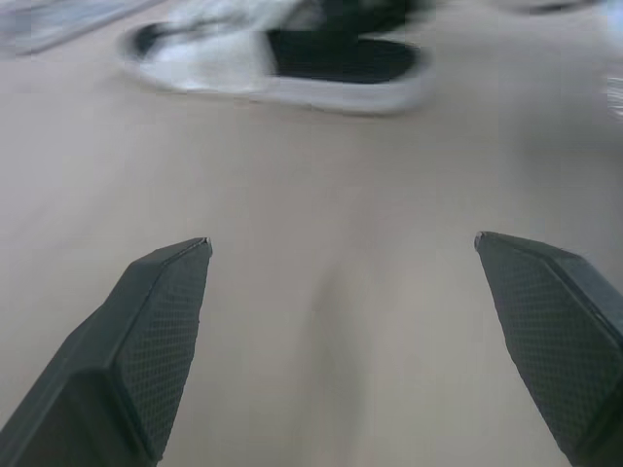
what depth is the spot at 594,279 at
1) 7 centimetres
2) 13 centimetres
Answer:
1
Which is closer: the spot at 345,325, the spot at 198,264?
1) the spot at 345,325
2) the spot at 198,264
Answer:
2
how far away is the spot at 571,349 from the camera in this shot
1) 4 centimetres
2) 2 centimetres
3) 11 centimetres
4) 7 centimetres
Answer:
4
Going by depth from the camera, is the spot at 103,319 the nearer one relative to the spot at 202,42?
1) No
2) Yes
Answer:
2
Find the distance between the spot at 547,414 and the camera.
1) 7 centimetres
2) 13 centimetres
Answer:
1
